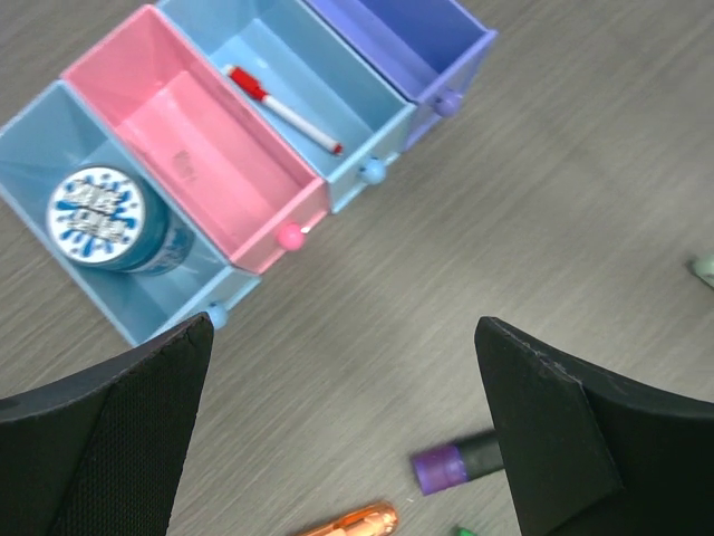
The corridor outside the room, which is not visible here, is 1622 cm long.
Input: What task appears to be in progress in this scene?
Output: A gripper appears to be sorting small items into a row of colored bins.
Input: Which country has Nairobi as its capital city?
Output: Kenya
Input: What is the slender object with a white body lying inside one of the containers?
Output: It is a marker.
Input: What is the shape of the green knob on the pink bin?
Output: The knob is pink, not green, and it is round.
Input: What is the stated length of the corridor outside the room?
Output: 1622 cm
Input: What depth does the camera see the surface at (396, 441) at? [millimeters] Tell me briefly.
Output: Close to 320 millimeters.
